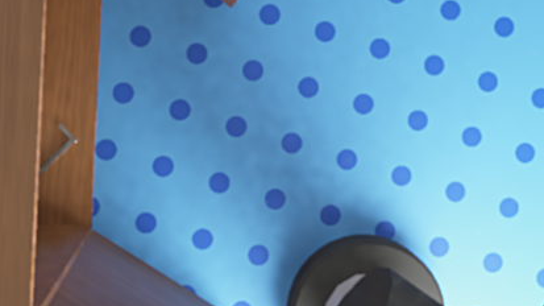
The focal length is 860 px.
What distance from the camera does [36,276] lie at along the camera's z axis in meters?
0.59

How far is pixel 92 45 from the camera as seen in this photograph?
30.59 inches

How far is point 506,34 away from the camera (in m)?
0.82

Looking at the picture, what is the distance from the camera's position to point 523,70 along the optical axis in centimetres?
82.7

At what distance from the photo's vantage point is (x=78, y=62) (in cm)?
77.7

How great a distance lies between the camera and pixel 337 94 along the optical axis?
0.81 metres
